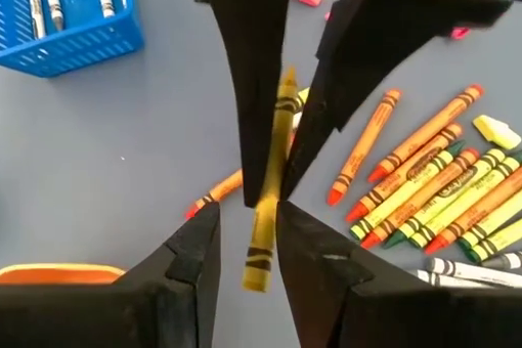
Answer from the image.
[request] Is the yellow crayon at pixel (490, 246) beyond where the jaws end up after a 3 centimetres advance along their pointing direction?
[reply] Yes
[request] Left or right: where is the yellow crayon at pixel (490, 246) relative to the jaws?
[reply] Right
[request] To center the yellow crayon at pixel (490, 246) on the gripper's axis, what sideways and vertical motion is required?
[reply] 14.7 centimetres right; 5.7 centimetres down
